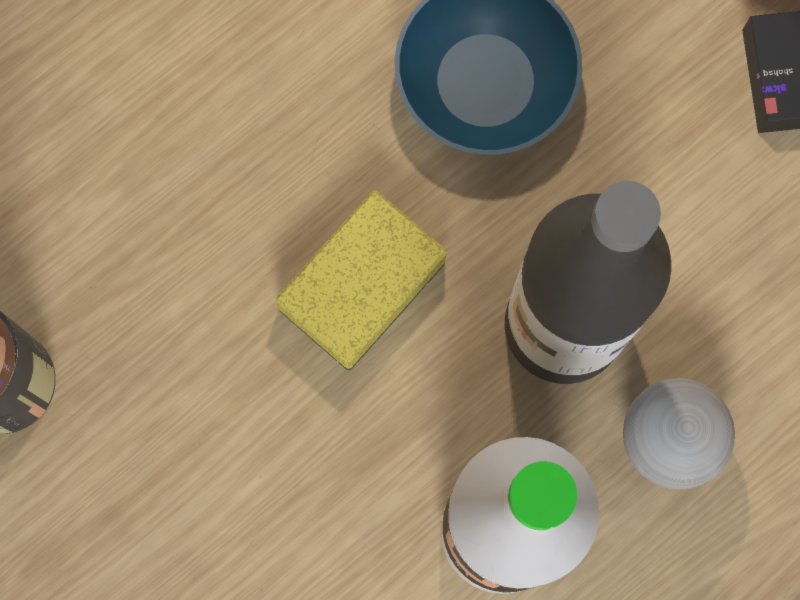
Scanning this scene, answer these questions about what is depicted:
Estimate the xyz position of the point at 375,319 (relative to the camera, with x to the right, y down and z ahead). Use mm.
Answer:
(-15, 12, 1062)

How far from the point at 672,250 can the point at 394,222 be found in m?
0.180

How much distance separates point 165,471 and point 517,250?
0.260 metres

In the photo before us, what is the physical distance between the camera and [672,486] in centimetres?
103.9

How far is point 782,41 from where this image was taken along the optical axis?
1.103 metres

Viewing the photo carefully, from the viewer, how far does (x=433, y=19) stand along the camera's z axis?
43.76 inches

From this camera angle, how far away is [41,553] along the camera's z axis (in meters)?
1.069

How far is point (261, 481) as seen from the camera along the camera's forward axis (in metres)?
1.078

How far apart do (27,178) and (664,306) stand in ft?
1.354

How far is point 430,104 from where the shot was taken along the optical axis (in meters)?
1.111

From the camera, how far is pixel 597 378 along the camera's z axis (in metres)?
1.091

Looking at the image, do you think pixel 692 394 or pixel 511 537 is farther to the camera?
pixel 692 394

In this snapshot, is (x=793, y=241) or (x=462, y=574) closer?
(x=462, y=574)

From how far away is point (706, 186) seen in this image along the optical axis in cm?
111.4

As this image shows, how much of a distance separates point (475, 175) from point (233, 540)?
10.86 inches

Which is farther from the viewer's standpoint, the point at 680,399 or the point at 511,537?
the point at 680,399

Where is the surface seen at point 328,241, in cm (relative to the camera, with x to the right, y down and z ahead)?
(-4.4, -3.6, 107.1)
